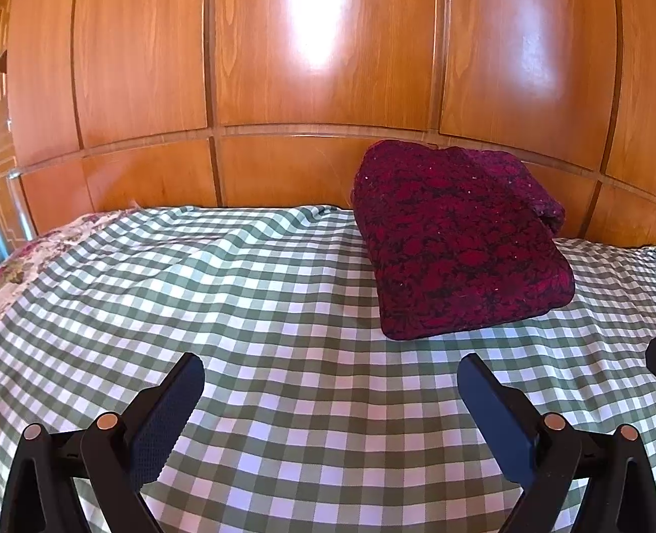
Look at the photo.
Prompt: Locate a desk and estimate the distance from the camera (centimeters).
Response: Not in the image

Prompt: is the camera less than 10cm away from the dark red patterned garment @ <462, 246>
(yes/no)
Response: No

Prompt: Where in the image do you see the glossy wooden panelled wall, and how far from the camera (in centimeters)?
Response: <321, 61>, 43.0cm

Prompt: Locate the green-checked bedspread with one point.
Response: <281, 317>

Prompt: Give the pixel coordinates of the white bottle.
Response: Can't see any white bottle

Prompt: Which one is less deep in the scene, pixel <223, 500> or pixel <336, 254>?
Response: Pixel <223, 500>

